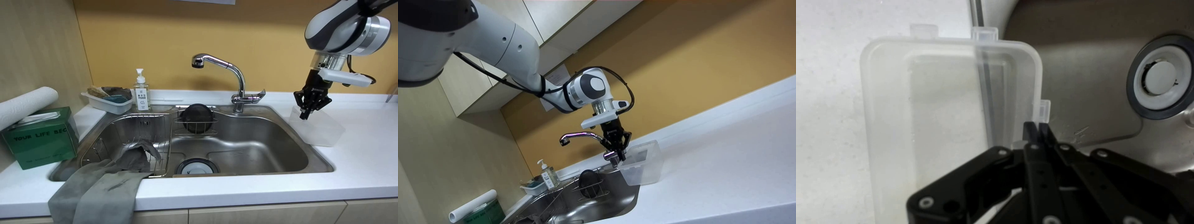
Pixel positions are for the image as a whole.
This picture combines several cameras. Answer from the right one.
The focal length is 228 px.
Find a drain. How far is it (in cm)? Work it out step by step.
Position in the image: (1160, 78)
Edges: (1160, 37), (1160, 119)
Size in the image = 119 - 37 = 82 px
Real size ~ 18.3 cm
Distance = focal length * real size / size in the image = 228 * 18.3 / 82 = 50.9 cm
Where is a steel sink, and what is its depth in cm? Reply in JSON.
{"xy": [1085, 81], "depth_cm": 46.5}
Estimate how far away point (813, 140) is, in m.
0.24
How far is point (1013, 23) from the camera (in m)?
0.41
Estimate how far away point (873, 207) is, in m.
0.27
